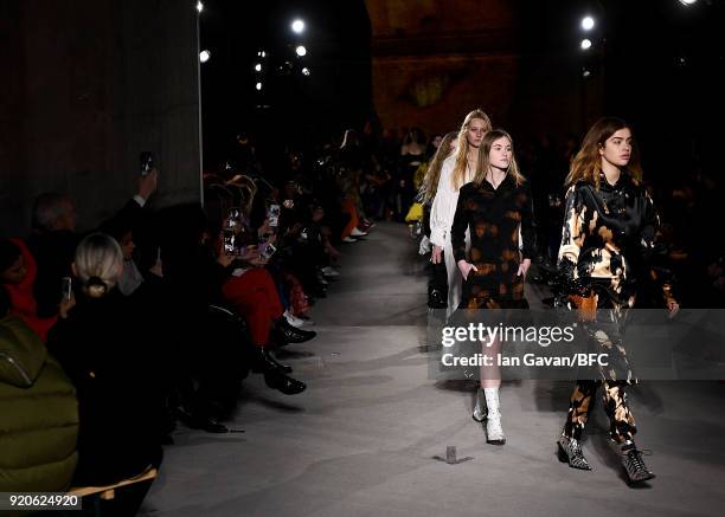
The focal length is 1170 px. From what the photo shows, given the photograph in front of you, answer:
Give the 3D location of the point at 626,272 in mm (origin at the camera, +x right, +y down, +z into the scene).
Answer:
(1346, 73, 5980)

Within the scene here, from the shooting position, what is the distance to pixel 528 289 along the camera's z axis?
12703 millimetres

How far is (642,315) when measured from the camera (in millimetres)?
9922

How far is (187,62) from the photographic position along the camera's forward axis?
10.5 metres

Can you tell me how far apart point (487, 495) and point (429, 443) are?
1.02 meters

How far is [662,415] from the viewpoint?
24.0 feet

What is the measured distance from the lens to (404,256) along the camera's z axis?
14914 mm

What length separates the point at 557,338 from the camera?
9.38 metres

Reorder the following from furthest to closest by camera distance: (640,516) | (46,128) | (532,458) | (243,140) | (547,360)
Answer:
(243,140)
(547,360)
(46,128)
(532,458)
(640,516)

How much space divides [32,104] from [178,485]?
2865 millimetres

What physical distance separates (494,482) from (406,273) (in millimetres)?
7768

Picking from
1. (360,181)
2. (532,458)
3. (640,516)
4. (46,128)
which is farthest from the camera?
(360,181)

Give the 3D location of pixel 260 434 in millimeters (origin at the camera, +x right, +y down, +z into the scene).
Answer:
(-608, 1047, 6941)

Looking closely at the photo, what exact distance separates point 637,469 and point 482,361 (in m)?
1.29

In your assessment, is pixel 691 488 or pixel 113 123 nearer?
pixel 691 488

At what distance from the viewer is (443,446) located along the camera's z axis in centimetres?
664

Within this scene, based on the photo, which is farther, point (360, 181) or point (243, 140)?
point (360, 181)

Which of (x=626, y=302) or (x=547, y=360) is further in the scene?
(x=547, y=360)

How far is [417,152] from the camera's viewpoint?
19172mm

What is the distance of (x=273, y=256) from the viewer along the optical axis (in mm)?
10148

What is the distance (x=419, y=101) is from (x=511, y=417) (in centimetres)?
1799

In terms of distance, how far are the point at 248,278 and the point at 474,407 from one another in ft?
6.12

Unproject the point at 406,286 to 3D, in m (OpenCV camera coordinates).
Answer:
(0.49, 0.31, 12.85)
